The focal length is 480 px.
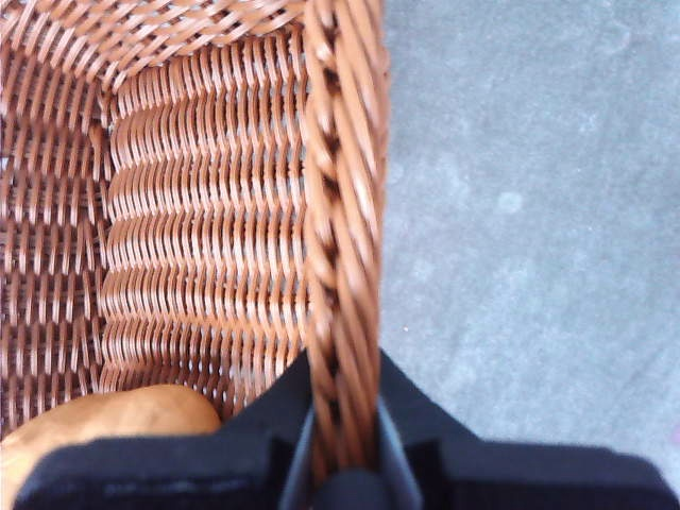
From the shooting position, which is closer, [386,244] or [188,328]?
[188,328]

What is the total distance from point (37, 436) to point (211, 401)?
0.07 meters

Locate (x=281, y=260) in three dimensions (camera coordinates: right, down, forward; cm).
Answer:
(-2.7, 0.3, 18.8)

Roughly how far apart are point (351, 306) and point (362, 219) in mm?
17

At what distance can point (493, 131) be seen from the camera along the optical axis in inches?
9.29

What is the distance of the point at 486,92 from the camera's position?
237 mm

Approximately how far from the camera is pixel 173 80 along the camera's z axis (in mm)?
222

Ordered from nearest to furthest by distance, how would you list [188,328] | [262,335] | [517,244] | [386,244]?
[262,335] < [188,328] < [517,244] < [386,244]

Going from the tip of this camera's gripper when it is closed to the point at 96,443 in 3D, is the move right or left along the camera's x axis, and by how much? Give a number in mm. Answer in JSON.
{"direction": "left", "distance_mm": 30}

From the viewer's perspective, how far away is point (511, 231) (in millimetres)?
233

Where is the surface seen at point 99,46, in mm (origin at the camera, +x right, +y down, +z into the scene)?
(-117, -98, 226)

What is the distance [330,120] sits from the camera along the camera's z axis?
0.09 meters

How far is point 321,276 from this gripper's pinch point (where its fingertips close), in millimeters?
46

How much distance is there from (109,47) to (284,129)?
0.10m

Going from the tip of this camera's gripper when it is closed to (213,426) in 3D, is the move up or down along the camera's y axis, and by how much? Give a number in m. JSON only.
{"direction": "down", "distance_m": 0.042}

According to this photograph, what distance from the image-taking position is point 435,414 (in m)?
0.09

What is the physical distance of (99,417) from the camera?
0.18 metres

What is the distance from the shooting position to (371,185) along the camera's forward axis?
0.09m

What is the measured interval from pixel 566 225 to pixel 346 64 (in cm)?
16.8

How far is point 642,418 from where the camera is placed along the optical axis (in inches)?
8.36

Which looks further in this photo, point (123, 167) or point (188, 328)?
point (123, 167)

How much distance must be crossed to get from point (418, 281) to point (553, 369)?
0.08 m

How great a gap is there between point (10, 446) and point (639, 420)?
260 millimetres

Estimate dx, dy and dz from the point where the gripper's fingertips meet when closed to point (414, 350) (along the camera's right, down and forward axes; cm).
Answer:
(3.5, 2.5, 12.0)

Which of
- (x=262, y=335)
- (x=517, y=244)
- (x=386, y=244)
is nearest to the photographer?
(x=262, y=335)

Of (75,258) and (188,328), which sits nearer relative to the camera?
(188,328)

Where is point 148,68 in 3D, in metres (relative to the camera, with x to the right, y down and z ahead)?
(-0.096, -0.089, 0.232)
